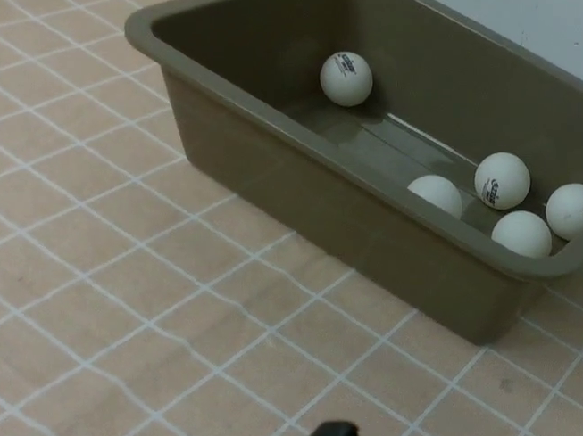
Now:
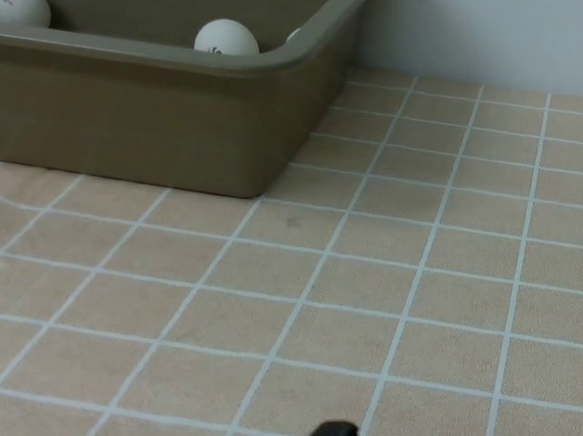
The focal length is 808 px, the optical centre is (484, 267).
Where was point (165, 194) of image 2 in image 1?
[411, 315]
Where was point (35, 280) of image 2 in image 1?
[291, 370]
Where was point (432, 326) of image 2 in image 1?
out of view
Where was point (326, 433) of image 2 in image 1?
on the gripper
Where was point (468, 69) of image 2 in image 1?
out of view
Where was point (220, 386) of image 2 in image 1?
out of view
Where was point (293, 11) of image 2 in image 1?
[572, 163]
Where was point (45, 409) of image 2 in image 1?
out of view
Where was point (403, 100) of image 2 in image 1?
out of view
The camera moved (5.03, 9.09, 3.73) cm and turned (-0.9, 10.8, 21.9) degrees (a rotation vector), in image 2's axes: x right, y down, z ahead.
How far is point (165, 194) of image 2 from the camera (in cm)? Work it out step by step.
Same point in image 1: (411, 315)
Lens distortion: small
Corrected for the turn = (411, 315) rotated by (0.9, -10.8, -21.9) degrees = (279, 358)
Parallax in y = 358 - 194 = 164 px
Pixels from centre = 358 - 267 = 91 px
Depth = (focal length * move down - pixels from centre * move ahead) / parallax = (808 * 9.09 - 91 * 3.73) / 164 = (7344.72 - 339.43) / 164 = 7005.29 / 164 = 42.7 cm
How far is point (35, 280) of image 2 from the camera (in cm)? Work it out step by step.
Same point in image 1: (291, 370)
Lens distortion: small
Corrected for the turn = (291, 370) rotated by (0.9, -10.8, -21.9) degrees = (180, 461)
Parallax in y = 461 - 280 = 181 px
Pixels from centre = 461 - 267 = 194 px
Depth = (focal length * move down - pixels from centre * move ahead) / parallax = (808 * 9.09 - 194 * 3.73) / 181 = (7344.72 - 723.62) / 181 = 6621.1 / 181 = 36.6 cm
